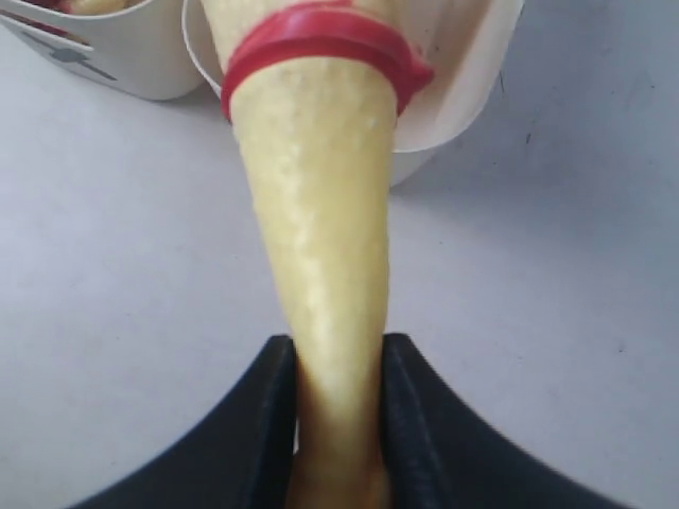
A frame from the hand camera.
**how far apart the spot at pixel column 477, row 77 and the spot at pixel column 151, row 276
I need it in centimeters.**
It comes to 28 centimeters.

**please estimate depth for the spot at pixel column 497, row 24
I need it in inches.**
Its depth is about 13 inches.

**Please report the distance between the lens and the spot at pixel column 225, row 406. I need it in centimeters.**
Close to 9 centimeters.

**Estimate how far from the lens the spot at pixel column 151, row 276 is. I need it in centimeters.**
Approximately 41 centimeters.

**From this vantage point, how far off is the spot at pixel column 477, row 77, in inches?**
Around 13 inches.

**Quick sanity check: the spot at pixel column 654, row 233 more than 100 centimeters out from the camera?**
no

